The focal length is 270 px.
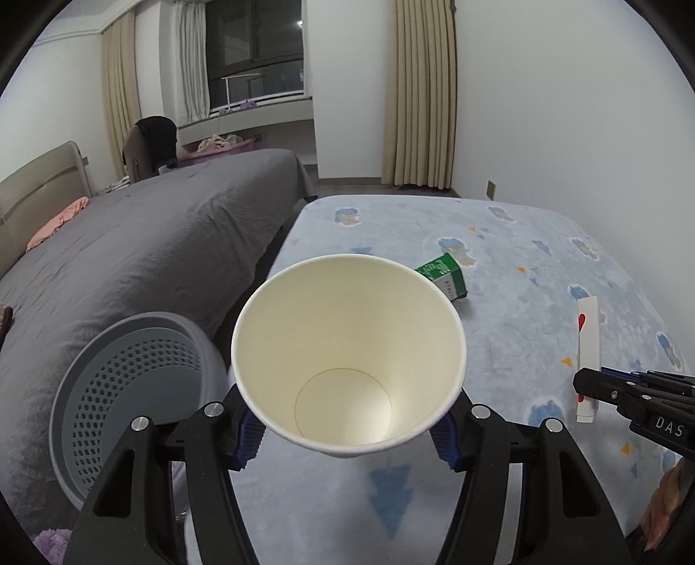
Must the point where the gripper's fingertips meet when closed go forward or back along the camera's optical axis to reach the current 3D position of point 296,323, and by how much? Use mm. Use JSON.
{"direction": "back", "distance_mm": 24}

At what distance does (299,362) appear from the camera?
0.119 metres

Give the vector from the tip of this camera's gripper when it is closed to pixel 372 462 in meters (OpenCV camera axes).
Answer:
(0.018, 0.091, 0.036)

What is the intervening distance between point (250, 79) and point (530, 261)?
3046 millimetres

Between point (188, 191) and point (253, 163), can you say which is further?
point (253, 163)

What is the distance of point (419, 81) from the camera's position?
4.476 feet

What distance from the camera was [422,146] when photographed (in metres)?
1.671

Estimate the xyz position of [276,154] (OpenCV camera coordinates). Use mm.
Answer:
(-312, -592, 1023)

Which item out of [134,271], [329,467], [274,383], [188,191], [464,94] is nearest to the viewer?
[274,383]

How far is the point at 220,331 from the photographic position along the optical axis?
0.701 metres

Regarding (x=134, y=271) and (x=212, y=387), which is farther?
(x=134, y=271)

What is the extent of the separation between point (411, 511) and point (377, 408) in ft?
0.315

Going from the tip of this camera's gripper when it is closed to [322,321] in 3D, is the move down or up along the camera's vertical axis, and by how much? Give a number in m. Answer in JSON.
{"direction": "up", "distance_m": 0.022}

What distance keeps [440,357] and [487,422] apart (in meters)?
0.029

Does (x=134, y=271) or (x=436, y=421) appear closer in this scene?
(x=436, y=421)

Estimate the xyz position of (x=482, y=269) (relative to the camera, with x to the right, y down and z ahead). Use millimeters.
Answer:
(192, -31, 346)

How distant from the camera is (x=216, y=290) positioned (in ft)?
1.984

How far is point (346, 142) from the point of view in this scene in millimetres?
1851

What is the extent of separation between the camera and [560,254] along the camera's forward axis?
37.9cm

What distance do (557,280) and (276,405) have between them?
42.6 cm

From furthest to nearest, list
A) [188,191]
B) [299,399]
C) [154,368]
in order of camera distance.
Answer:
[188,191]
[154,368]
[299,399]

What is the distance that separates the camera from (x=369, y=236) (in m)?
0.425

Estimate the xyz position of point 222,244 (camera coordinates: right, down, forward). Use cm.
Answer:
(-32.8, -12.1, 63.4)

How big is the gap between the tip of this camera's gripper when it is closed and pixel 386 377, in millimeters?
22

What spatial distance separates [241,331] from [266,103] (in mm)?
2786

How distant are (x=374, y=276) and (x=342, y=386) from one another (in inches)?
2.53

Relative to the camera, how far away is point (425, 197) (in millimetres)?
568
